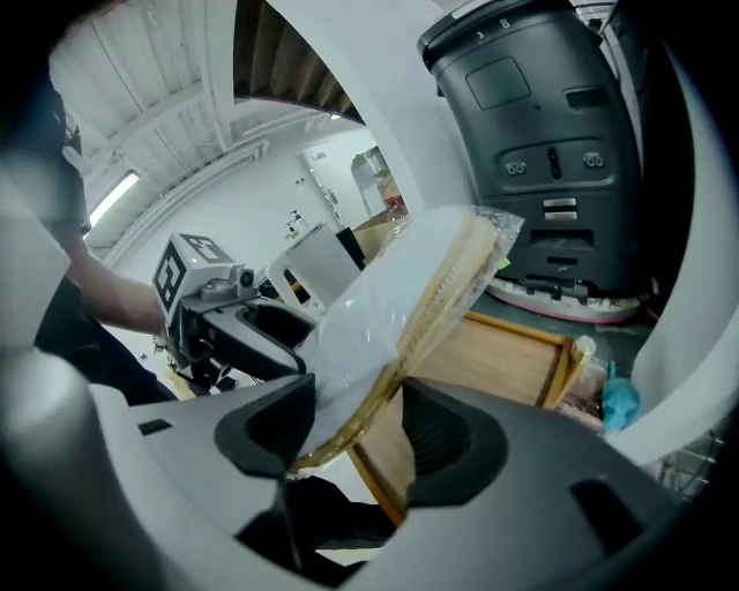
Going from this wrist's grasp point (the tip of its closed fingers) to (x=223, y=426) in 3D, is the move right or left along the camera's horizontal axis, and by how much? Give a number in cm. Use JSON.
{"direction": "left", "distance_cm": 3.4}

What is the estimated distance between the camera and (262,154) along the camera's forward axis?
220.9 centimetres

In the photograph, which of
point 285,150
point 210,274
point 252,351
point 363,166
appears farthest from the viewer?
point 285,150

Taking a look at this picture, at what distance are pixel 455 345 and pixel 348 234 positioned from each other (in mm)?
571

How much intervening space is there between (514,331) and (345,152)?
3.93 m

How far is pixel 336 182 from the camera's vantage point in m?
2.94

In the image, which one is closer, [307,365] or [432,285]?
[432,285]

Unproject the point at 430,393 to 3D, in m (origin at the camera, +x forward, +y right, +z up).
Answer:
(0.067, 0.029, -0.042)

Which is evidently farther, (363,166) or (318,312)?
(363,166)

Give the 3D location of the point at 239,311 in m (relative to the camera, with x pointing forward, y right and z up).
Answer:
(0.151, -0.120, -0.015)

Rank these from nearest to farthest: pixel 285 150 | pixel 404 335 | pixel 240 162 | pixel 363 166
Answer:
1. pixel 404 335
2. pixel 363 166
3. pixel 240 162
4. pixel 285 150

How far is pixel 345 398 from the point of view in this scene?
0.281 feet

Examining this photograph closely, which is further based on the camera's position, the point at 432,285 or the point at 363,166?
the point at 363,166

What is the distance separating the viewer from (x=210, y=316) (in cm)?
12.1

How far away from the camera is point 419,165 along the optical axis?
1.723ft

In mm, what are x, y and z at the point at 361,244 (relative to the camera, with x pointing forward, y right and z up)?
(1036, 2, 312)

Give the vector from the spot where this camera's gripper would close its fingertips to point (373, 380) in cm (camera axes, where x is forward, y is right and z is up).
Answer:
(-2.3, 1.3, 1.0)

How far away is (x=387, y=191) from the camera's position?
1192mm

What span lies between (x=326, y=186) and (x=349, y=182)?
47.2 centimetres

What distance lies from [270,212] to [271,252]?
0.67 m

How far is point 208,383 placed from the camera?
5.58 inches

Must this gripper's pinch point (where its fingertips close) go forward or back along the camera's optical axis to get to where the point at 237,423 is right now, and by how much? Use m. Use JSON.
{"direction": "back", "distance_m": 0.066}

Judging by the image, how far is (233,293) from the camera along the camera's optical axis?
0.16 m

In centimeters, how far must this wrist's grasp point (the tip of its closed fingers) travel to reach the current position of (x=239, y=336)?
9.1

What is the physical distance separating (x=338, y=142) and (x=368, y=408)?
408.6cm

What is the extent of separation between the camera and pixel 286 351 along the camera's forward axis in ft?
0.41

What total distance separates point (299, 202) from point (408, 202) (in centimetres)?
279.5
